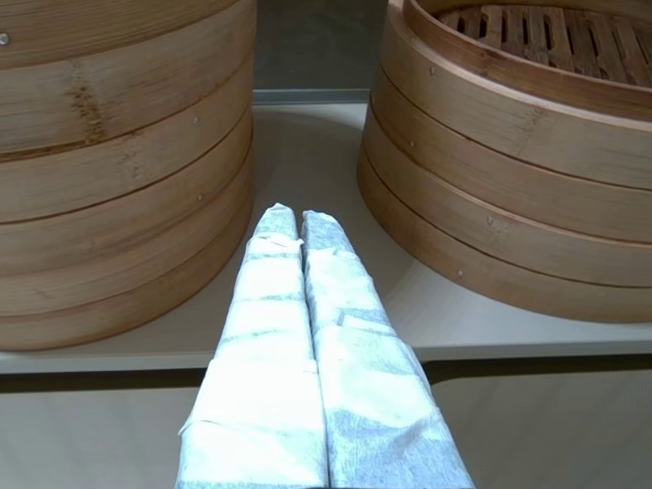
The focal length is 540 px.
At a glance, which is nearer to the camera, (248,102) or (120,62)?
(120,62)

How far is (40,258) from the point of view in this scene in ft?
0.774

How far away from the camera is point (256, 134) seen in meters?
0.441

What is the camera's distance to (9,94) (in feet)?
0.601

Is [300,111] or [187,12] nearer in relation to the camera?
[187,12]

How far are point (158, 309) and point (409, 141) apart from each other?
6.99 inches

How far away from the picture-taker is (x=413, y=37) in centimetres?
31.6

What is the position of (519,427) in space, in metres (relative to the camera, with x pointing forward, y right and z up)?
(0.369, 0.124, -0.119)

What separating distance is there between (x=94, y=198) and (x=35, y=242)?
0.115ft

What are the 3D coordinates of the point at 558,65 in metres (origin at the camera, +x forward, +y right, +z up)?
(0.395, 0.157, 0.123)

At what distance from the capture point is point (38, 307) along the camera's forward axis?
0.840 feet

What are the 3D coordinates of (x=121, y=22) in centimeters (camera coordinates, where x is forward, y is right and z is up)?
(18.7, -7.4, 8.1)

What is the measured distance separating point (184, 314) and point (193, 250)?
41 mm

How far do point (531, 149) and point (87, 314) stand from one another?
0.240 metres

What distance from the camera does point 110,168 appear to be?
22.4 centimetres

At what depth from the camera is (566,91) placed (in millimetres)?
268

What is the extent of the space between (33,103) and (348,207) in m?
0.238

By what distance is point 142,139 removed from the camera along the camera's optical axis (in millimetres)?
227

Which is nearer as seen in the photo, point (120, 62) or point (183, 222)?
point (120, 62)

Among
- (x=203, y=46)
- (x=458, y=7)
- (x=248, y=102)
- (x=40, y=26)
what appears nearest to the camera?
(x=40, y=26)

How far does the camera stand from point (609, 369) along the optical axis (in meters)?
0.343

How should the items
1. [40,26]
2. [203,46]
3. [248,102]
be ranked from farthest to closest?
[248,102]
[203,46]
[40,26]

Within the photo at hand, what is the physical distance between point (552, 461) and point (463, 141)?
255 mm
